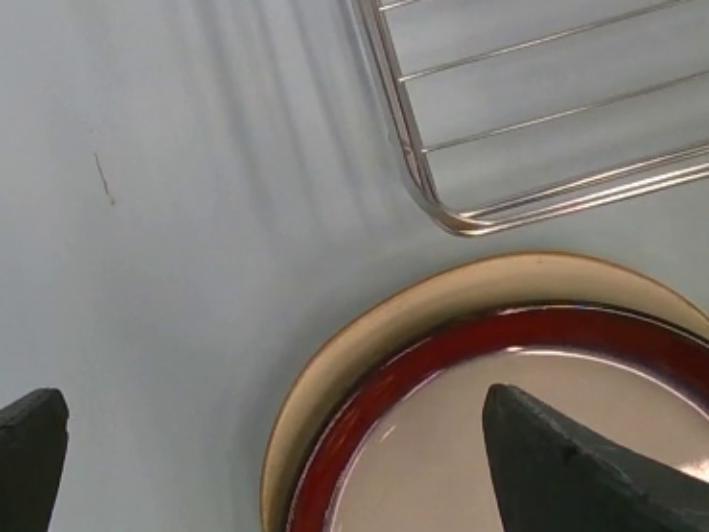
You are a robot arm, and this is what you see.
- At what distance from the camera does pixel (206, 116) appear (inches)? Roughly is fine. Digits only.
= 13
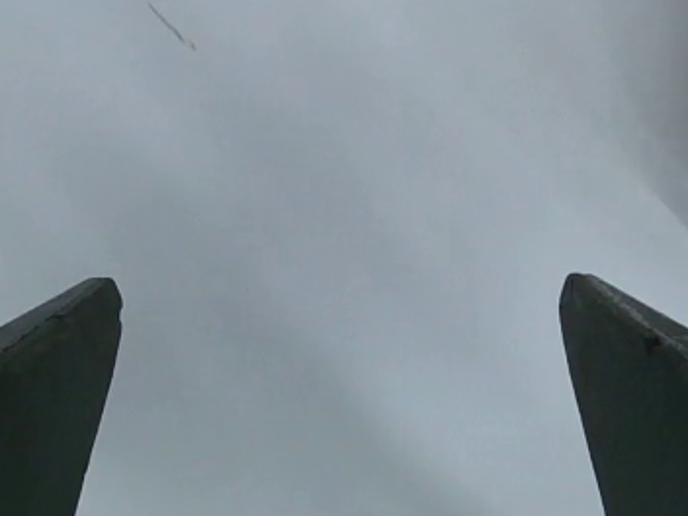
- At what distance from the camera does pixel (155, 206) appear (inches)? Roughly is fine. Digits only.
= 12
